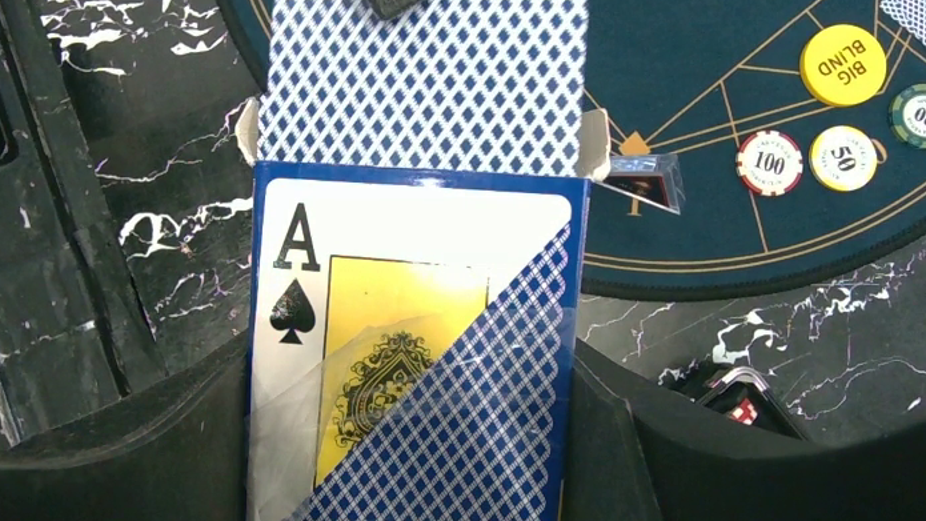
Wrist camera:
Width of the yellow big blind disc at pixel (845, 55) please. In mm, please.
52 mm
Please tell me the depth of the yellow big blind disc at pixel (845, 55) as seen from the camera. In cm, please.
35.3 cm
